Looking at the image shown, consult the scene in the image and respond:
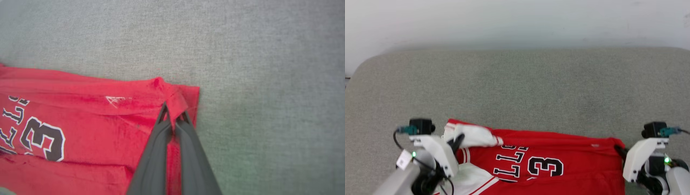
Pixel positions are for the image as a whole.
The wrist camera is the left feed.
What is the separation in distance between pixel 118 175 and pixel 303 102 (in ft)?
0.540

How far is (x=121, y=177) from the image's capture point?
11.3 centimetres

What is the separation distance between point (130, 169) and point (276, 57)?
0.160 m

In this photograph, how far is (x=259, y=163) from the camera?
0.328 feet

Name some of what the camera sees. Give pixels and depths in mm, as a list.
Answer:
- red fabric (108, 119): 132 mm

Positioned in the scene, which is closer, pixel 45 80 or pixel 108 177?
pixel 108 177

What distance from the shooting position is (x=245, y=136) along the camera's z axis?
0.344ft

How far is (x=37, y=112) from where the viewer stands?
0.526 ft

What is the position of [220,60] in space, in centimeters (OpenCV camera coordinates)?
(4.4, -3.2, 12.0)

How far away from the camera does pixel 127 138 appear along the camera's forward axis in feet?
0.403

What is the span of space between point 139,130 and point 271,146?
0.110 m

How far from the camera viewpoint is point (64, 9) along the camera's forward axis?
20.6cm

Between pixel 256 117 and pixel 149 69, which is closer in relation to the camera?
pixel 256 117

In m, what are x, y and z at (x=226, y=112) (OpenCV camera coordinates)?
(0.046, 0.014, 0.111)

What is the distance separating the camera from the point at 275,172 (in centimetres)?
9.7

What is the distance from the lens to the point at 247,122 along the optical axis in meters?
0.106

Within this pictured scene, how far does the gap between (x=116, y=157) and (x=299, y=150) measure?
5.99 inches

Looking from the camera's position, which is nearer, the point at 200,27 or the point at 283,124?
the point at 283,124
